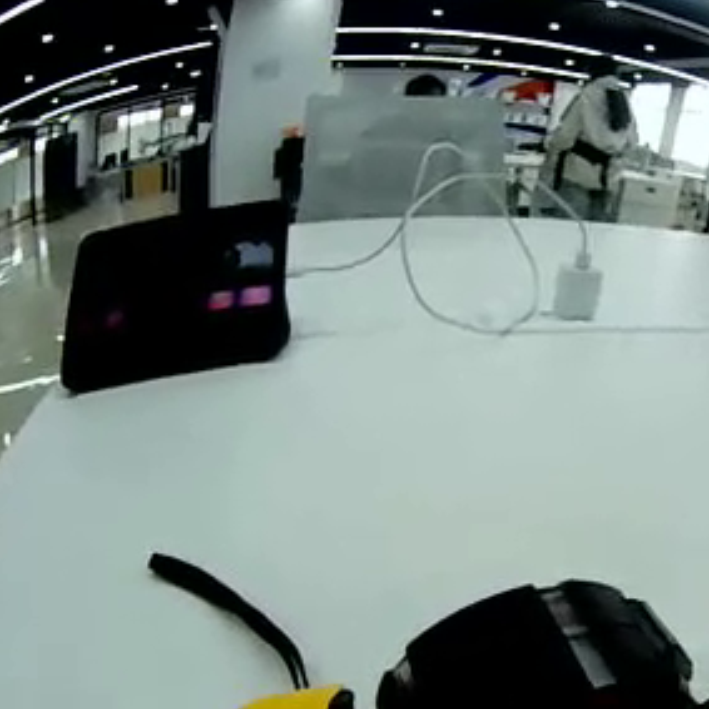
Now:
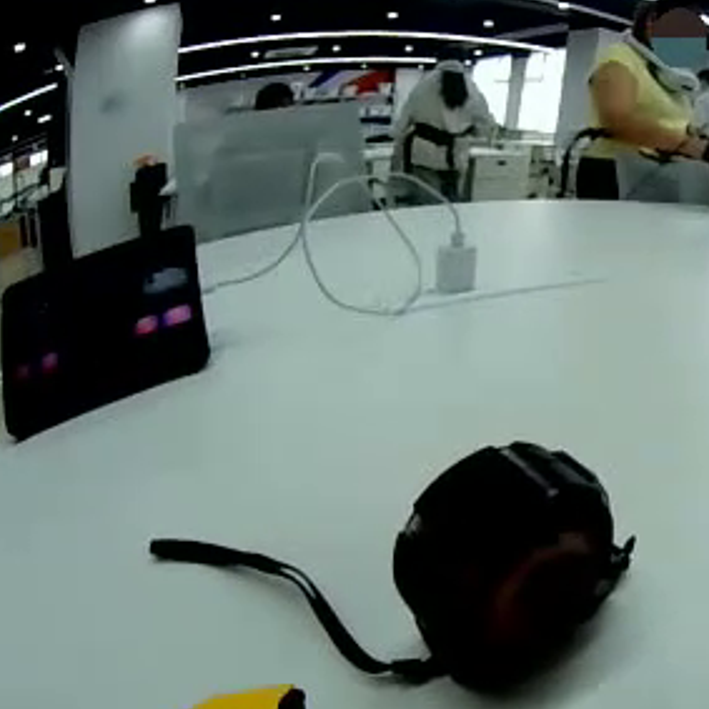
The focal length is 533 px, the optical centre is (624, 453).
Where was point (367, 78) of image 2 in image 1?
[525, 86]
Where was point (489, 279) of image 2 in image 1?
[612, 310]
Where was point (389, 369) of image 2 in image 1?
[476, 397]
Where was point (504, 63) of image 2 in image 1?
[663, 91]
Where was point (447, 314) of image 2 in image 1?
[557, 342]
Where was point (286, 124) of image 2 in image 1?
[431, 115]
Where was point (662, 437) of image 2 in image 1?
out of view
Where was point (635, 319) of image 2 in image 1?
out of view
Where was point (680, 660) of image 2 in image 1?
out of view
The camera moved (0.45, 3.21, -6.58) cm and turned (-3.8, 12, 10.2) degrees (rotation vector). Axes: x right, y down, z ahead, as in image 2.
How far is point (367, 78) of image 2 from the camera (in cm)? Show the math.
Match in image 1: (525, 86)
Lens distortion: too large to triangulate
Estimated depth: about 496.3 cm
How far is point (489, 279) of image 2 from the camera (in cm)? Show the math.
Match in image 1: (612, 310)
Lens distortion: too large to triangulate
Estimated depth: about 64.2 cm
